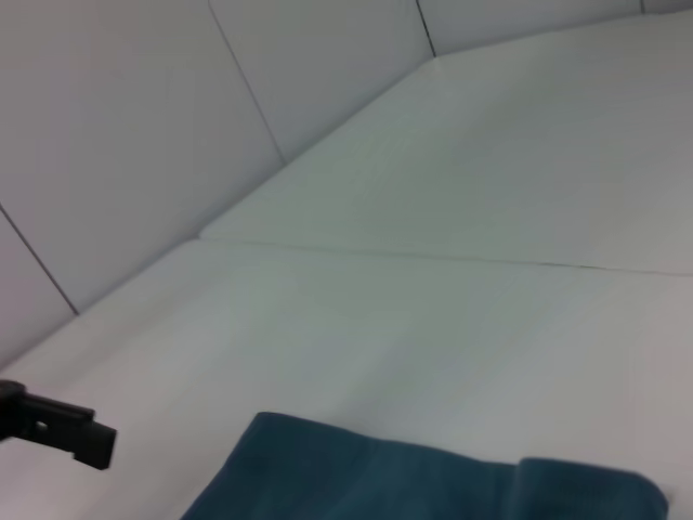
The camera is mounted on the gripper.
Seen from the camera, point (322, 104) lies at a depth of 107.0 cm.
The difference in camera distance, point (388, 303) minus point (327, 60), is -52.4 cm.
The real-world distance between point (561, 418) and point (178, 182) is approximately 69.6 cm.
